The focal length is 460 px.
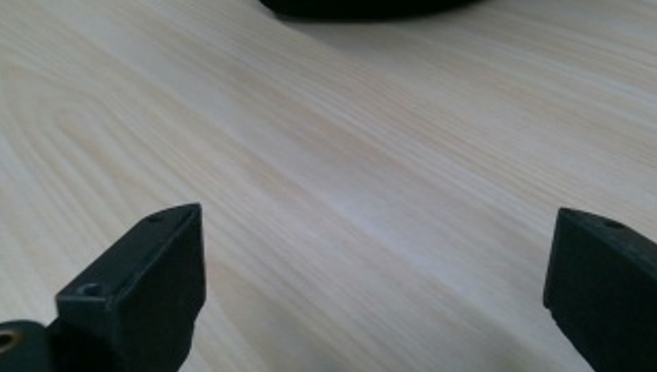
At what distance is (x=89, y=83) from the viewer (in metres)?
0.204

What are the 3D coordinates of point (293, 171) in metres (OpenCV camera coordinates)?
(-0.012, -0.005, 0.160)

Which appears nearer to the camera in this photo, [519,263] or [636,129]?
[519,263]

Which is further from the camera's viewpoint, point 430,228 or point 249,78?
point 249,78

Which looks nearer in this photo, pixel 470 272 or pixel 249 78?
pixel 470 272

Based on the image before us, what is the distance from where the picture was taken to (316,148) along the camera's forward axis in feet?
0.539

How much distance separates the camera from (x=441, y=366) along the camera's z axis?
0.117 metres

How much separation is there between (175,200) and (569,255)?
0.123m

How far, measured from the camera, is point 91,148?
0.180 m

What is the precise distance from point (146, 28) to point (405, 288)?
7.01 inches

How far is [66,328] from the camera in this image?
62 mm

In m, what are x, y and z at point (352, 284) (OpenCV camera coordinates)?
(0.007, 0.029, 0.133)

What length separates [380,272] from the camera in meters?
0.134

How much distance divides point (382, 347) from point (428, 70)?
10.8cm

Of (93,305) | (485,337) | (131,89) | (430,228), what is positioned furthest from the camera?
(131,89)

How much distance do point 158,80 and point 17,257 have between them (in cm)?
8.8

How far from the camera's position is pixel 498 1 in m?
0.198

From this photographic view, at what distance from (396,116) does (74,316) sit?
12.9 cm

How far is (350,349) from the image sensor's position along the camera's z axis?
0.122 m

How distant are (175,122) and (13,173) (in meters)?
0.066

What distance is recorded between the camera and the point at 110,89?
0.655ft

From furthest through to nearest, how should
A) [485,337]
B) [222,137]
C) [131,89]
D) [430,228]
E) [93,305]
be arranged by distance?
[131,89], [222,137], [430,228], [485,337], [93,305]

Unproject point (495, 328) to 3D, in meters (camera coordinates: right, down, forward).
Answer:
(0.044, 0.038, 0.120)
